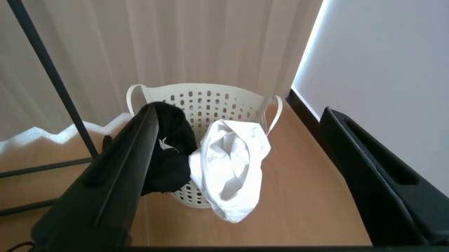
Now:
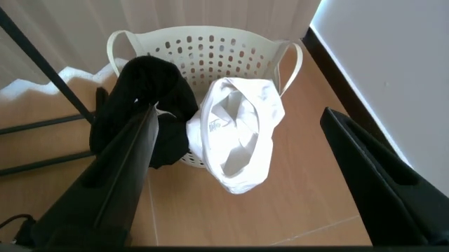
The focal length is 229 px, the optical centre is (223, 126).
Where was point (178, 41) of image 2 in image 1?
[181, 95]
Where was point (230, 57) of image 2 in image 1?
[224, 108]
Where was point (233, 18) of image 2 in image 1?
[227, 80]
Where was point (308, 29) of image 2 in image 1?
[290, 90]
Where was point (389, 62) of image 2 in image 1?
[357, 113]
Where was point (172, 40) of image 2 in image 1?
[177, 94]
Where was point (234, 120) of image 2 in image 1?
[229, 154]
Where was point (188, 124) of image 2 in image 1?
[190, 156]
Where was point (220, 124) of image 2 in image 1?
[217, 157]
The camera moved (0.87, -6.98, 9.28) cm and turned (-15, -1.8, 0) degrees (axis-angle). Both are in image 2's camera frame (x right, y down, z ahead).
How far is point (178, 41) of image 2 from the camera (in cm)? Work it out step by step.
Same point in image 1: (181, 95)
Lens distortion: small
With the camera's turn undone = (181, 95) rotated by (15, 1.8, 0) degrees = (186, 31)
Disparity in y = 31 − 41 = -10 px
Pixels from centre = 31 − 126 = -95 px
Depth = (focal length × move down − pixels from centre × move ahead) / disparity = (229 × (-6.98) − (-95) × 9.28) / (-10) = (-1598.42 − (-881.6)) / (-10) = -716.82 / (-10) = 71.7 cm
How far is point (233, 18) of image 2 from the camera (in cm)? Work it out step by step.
Same point in image 1: (227, 80)
Lens distortion: small
With the camera's turn undone = (227, 80) rotated by (15, 1.8, 0) degrees = (235, 12)
Disparity in y = 12 − 18 = -6 px, too small to triangulate
Estimated depth ≈ 95.9 cm
